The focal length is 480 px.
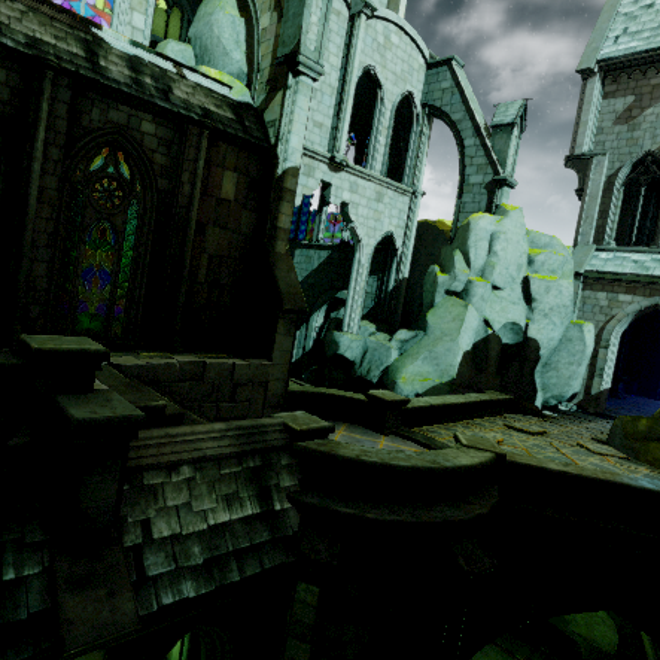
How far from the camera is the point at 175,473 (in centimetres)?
713

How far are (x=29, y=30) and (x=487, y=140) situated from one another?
1802 centimetres

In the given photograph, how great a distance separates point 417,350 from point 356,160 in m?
12.6

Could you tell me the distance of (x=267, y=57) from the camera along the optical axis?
43.8 ft

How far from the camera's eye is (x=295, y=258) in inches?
1174

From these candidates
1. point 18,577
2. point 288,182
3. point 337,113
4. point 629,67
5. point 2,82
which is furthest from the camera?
point 629,67

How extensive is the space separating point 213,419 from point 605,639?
12.6 metres

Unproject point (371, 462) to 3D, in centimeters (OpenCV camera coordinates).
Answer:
(70, 232, 861)

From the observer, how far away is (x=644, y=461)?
1503 cm

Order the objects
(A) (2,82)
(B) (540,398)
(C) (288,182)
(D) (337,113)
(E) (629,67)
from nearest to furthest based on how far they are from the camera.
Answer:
(A) (2,82), (C) (288,182), (D) (337,113), (B) (540,398), (E) (629,67)

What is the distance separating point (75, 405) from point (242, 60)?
491 inches

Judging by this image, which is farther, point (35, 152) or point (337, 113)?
point (337, 113)

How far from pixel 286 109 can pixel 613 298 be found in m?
17.2

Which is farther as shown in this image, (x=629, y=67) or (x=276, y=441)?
(x=629, y=67)

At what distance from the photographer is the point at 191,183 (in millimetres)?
11333

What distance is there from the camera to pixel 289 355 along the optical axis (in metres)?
13.0

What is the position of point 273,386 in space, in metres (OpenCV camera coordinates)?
(-1.55, 1.49, 12.74)

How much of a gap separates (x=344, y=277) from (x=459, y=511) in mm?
18941

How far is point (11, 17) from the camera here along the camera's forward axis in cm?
879

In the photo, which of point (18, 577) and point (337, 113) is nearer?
point (18, 577)

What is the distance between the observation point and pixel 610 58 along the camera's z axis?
22656mm

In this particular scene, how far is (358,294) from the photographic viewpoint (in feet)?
73.6

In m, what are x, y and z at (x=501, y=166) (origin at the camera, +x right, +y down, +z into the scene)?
(7.35, -7.15, 21.04)
